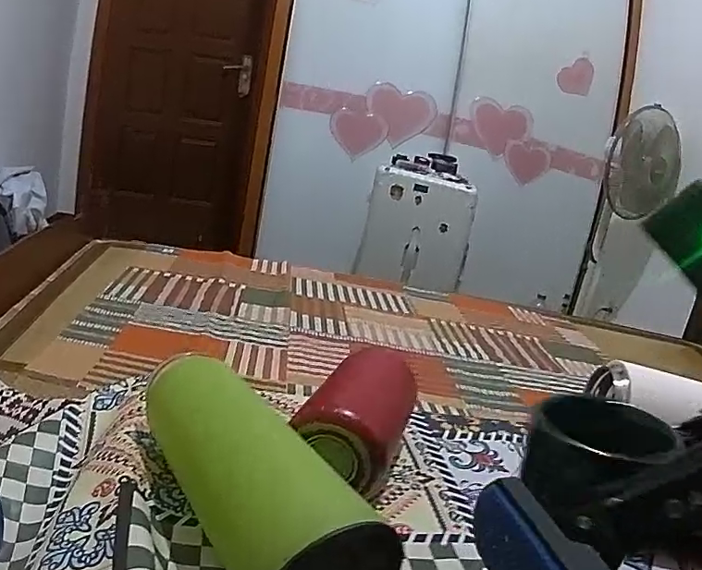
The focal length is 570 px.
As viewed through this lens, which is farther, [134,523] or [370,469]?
[370,469]

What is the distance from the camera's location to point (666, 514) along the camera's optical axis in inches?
5.75

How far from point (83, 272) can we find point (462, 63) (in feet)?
5.594

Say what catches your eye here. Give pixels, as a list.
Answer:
- teal cup [595, 454]

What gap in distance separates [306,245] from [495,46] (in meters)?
1.146

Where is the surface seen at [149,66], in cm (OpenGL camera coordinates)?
(-94.1, 109.2, -251.7)

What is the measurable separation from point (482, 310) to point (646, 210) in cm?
95.0

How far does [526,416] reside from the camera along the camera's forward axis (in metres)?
0.902

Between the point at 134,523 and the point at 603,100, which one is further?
the point at 603,100

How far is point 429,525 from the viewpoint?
0.981ft

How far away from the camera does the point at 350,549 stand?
7.50 inches

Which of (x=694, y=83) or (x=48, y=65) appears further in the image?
(x=48, y=65)

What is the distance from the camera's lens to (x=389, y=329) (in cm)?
116.2

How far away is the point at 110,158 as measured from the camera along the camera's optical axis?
8.611ft

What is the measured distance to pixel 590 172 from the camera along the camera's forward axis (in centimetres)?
233.7

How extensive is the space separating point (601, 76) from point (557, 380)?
1.720 m

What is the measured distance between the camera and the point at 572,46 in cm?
216.6

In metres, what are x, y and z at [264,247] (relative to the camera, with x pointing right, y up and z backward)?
(-0.348, 0.154, -2.280)
